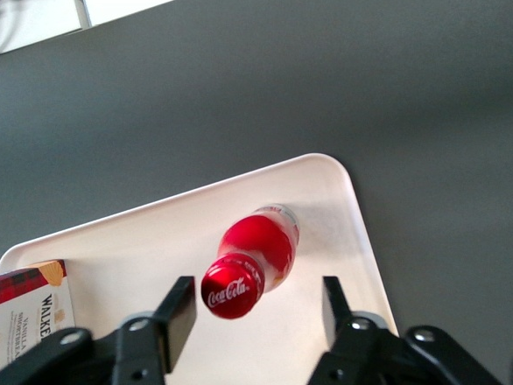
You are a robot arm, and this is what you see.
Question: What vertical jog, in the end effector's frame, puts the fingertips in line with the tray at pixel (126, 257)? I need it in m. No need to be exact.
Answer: down: 0.05

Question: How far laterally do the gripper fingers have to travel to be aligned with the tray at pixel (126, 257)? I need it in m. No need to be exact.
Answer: left: 0.14

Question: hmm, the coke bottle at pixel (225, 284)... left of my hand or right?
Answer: left

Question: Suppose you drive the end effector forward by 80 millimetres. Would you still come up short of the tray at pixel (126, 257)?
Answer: Yes.

